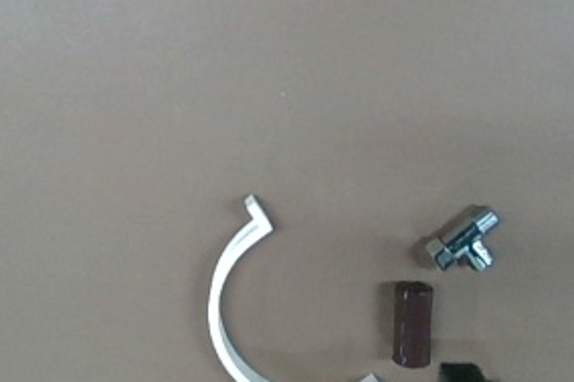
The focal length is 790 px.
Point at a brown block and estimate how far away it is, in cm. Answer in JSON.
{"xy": [413, 322], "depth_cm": 60.0}
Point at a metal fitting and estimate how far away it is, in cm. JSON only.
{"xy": [463, 243], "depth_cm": 59.9}
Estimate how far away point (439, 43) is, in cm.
60.3
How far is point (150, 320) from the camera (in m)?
0.622
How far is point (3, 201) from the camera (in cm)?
61.3
